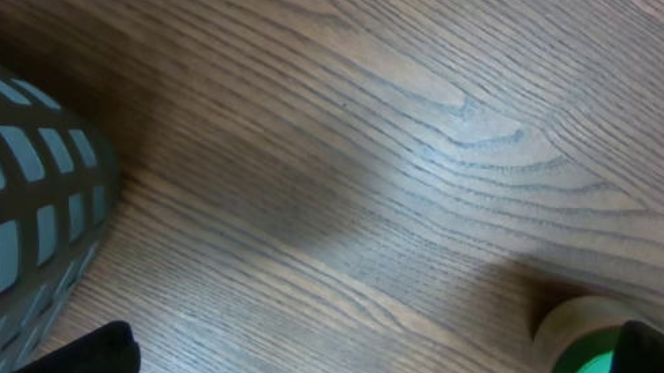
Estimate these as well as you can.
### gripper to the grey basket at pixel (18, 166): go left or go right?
left

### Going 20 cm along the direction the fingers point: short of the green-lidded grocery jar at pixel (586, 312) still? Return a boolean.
false

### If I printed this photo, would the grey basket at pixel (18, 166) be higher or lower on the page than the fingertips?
higher

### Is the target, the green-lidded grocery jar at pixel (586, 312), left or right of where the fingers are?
right

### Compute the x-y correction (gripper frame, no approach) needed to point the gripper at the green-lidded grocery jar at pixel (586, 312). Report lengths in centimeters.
14 cm to the right / 10 cm down

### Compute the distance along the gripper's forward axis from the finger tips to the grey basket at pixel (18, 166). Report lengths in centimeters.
5 cm

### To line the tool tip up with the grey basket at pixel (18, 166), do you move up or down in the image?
up

